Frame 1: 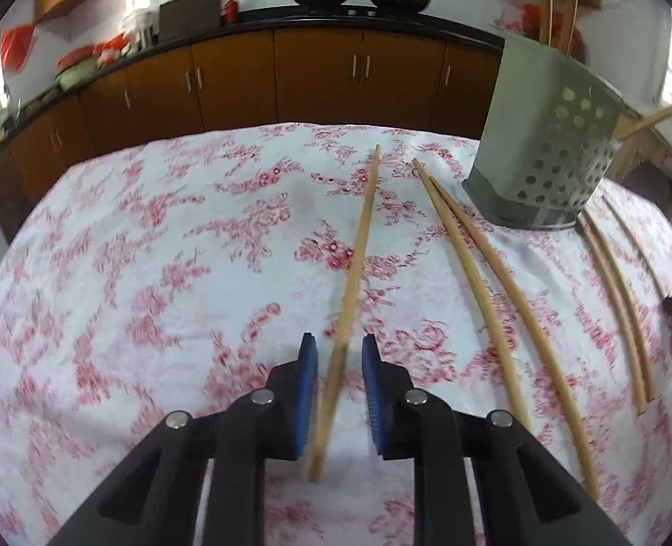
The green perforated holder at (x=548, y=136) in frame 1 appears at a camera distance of 13 cm.
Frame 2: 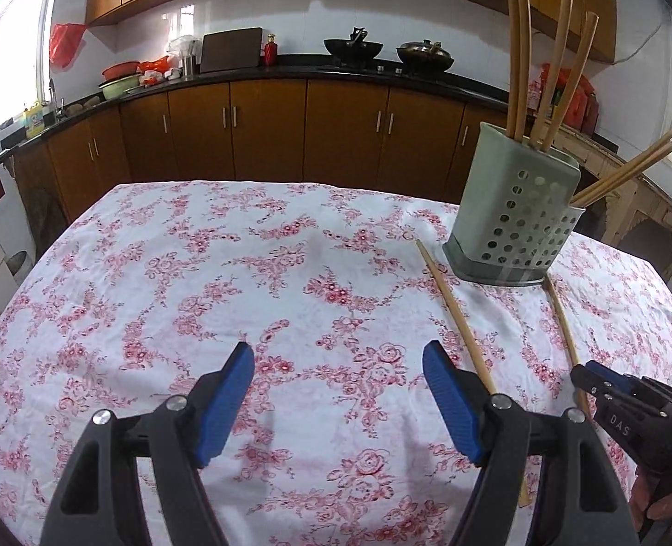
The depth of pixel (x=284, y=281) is 24 cm.
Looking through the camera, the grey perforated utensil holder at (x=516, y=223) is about 21 cm away.
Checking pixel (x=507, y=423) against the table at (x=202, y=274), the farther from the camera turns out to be the table at (x=202, y=274).
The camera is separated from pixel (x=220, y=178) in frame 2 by 143 cm.
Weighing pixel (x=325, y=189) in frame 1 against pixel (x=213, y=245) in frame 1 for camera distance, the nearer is pixel (x=213, y=245) in frame 1.
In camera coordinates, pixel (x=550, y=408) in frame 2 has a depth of 16 cm.
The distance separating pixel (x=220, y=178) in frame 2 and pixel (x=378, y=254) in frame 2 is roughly 143 cm.
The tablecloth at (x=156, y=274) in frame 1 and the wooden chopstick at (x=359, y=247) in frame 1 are 13 cm apart.
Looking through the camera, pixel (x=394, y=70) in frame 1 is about 102 cm away.
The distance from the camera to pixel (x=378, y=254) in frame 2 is 28 cm.
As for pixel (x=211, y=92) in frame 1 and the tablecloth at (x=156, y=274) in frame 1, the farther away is pixel (x=211, y=92) in frame 1.
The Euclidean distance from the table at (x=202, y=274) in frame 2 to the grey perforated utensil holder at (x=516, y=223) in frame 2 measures 29 cm.
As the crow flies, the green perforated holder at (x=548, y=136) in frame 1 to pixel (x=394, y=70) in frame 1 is 121 cm.
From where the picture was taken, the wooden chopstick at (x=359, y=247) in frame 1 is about 17 cm away.
